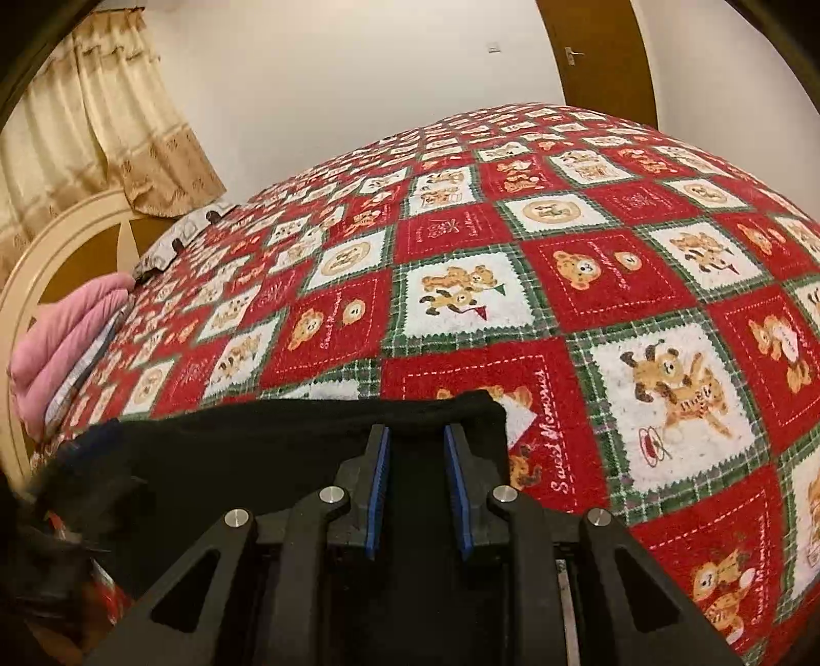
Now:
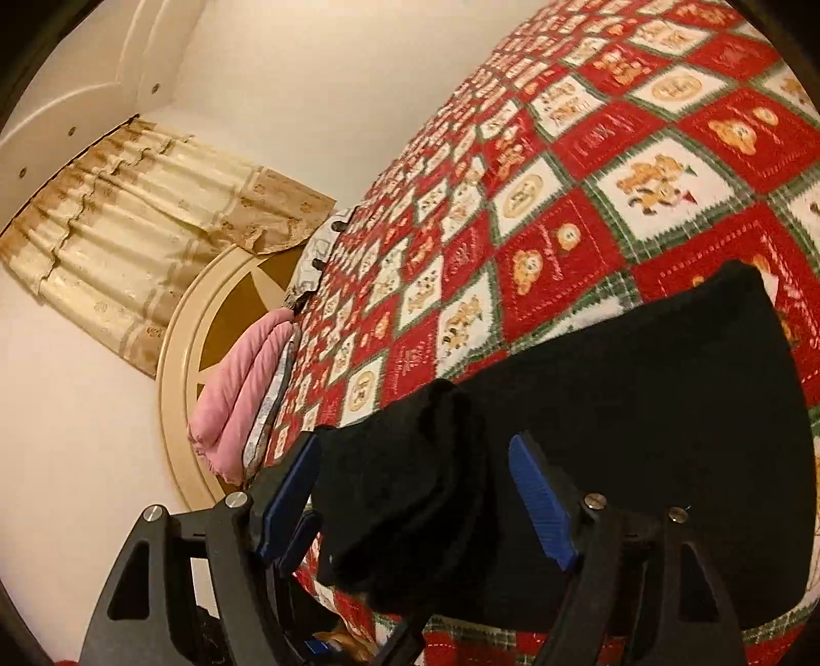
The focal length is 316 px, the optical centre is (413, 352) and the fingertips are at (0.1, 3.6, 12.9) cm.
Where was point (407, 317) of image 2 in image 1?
[207, 332]
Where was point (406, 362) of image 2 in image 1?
[188, 374]
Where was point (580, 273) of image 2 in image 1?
[341, 349]
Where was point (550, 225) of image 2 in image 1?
[346, 295]
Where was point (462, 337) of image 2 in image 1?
[233, 369]
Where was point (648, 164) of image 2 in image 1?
[464, 271]
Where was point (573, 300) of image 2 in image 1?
[321, 371]
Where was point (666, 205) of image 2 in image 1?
[453, 311]
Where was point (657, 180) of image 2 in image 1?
[461, 287]
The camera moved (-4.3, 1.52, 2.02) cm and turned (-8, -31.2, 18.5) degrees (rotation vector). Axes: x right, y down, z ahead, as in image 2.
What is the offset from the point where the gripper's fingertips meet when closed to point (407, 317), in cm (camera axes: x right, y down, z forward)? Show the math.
Match in image 1: (207, 332)
Lens distortion: too large to triangulate
Depth ≈ 36.8 cm
Right of the camera = (x - centre x) · depth / focal length = (407 - 413) · 36.8 / 316 = -0.7 cm
Down from the camera = (y - centre y) · depth / focal length = (317 - 352) · 36.8 / 316 = -4.1 cm
From the fingertips = (right, down, depth) - fingertips = (-0.7, -4.1, 36.8) - (0.1, 3.6, 12.9) = (-0.8, -7.7, 23.9) cm
Would the fingertips close on that exact spot? no
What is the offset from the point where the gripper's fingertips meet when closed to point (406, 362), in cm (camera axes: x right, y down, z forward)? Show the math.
Match in image 1: (188, 374)
Lens distortion: too large to triangulate
Depth ≈ 32.0 cm
Right of the camera = (x - centre x) · depth / focal length = (406 - 413) · 32.0 / 316 = -0.7 cm
Down from the camera = (y - centre y) · depth / focal length = (362 - 352) · 32.0 / 316 = 1.0 cm
From the fingertips = (right, down, depth) - fingertips = (-0.7, 1.0, 32.0) - (0.1, 3.6, 12.9) = (-0.8, -2.6, 19.1) cm
Would the fingertips close on that exact spot? no
